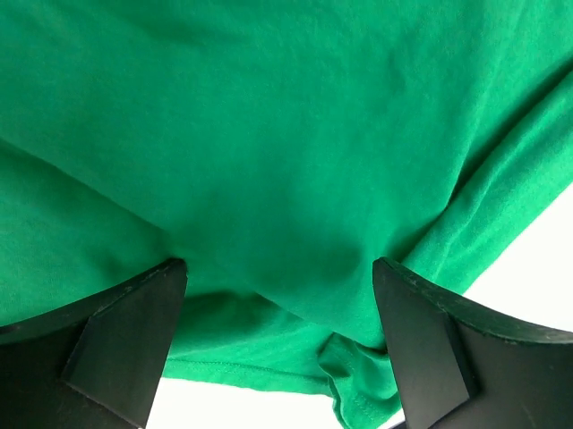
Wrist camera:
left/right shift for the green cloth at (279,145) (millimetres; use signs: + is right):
+3
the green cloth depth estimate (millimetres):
121
